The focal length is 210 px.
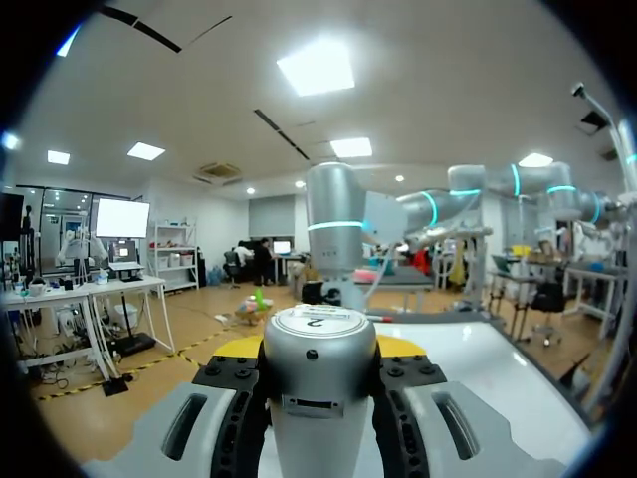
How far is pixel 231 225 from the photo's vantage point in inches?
211.48

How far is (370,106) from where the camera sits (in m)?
2.031

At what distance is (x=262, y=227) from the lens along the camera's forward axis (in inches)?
215.75

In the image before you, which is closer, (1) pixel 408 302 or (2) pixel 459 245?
(1) pixel 408 302

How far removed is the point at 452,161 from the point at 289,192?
12.877 ft

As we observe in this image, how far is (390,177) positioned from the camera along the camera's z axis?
4.301m

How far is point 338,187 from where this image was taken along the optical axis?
13.64 inches

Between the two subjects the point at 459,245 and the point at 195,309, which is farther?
the point at 459,245

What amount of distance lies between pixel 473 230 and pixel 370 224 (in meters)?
1.874

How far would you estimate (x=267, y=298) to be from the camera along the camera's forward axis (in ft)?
12.527

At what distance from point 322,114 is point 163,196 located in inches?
151.73

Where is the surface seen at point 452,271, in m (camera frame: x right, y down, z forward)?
(2.665, 0.523, 3.758)

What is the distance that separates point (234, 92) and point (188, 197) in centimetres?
350.3

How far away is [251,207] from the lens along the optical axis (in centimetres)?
557.9

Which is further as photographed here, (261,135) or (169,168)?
(169,168)

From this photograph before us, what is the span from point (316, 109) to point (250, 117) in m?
0.825

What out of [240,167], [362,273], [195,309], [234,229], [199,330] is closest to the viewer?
[362,273]

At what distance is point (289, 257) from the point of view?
5006 millimetres

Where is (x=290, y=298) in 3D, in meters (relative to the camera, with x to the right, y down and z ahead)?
(-0.625, 0.986, 3.872)

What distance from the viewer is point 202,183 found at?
4.303m

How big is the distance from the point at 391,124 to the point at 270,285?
4.264 metres

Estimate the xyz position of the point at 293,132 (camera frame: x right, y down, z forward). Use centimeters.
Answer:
(-42.8, -160.6, 267.1)

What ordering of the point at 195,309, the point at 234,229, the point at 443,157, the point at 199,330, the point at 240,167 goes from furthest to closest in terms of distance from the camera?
1. the point at 234,229
2. the point at 240,167
3. the point at 443,157
4. the point at 195,309
5. the point at 199,330
